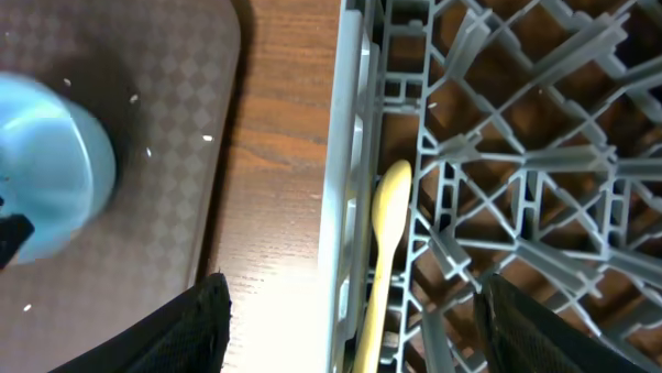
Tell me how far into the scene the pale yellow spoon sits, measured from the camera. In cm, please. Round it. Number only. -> 21
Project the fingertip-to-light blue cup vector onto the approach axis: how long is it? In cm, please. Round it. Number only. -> 18
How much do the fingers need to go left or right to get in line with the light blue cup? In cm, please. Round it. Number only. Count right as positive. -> -22
